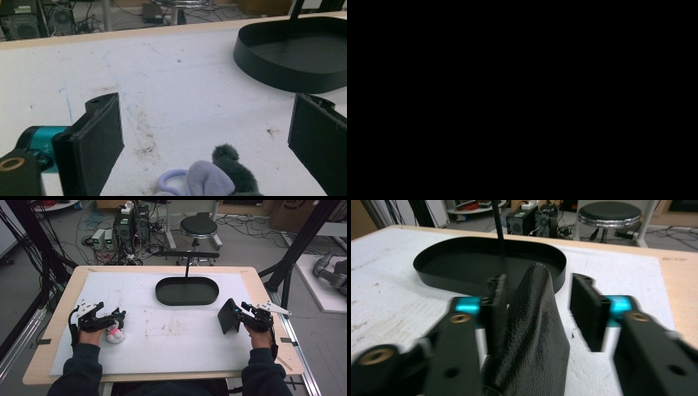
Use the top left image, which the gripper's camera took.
What is the distance between the camera and the tray at (320,56)? Roughly is fine. Say it as you would aloud. Thirty-seven centimetres
Is it the case that the lilac bow at (194,189) is closer to the camera than pixel (205,158)? Yes
What depth does the camera see pixel (128,71) at? Roughly is fine. Say it as you would aloud. Thirty centimetres
Can you tell if pixel (175,140) is more than 11 centimetres away from the camera? Yes
Can you see whether pixel (184,101) or pixel (250,195) is farther from the camera? Pixel (184,101)
What depth does the camera see pixel (70,104) at? Roughly is fine. Say it as you would aloud. Twenty-four centimetres
Pixel (175,140) to pixel (205,158), how far? Roughly is fine. Say it as you would aloud. Three centimetres
Guess how far pixel (240,12) is from the lens. Roughly is fine. Say it as you would aloud. Two hundred sixty centimetres
